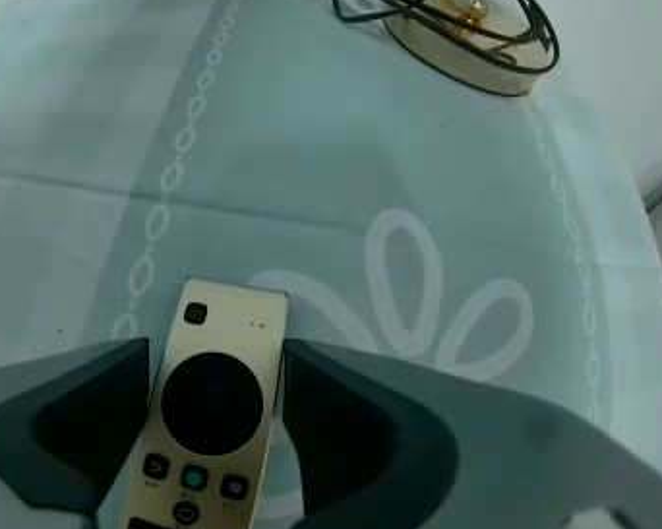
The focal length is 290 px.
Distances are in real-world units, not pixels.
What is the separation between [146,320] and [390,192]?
133mm

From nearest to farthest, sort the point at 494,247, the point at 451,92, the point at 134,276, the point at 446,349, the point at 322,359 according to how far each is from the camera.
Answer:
the point at 322,359 < the point at 134,276 < the point at 446,349 < the point at 494,247 < the point at 451,92

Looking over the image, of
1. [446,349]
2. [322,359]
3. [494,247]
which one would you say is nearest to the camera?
[322,359]

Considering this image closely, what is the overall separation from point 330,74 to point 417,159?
3.28 inches

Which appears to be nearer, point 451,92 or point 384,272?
point 384,272

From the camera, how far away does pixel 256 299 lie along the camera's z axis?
4.02 inches

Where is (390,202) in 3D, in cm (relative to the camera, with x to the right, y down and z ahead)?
(3.1, -3.1, 15.3)

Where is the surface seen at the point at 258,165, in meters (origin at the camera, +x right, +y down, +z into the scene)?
(-0.036, -0.051, 0.144)

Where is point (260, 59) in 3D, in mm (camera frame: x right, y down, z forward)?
(-41, -144, 172)

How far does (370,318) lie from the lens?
0.133m

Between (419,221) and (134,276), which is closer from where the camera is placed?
(134,276)

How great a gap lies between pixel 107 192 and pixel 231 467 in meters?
0.139

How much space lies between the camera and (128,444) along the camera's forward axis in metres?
0.076

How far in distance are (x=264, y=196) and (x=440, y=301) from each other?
9.6cm

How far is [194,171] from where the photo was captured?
0.440ft

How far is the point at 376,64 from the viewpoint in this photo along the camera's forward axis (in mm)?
191

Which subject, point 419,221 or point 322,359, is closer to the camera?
point 322,359

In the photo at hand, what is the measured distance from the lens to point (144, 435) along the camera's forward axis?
84 mm

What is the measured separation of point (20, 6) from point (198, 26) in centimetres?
36.1

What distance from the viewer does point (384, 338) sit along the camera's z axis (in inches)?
5.20

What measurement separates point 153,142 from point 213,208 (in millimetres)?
59

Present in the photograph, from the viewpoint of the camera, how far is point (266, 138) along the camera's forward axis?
150 mm

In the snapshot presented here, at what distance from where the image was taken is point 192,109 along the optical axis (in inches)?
5.76
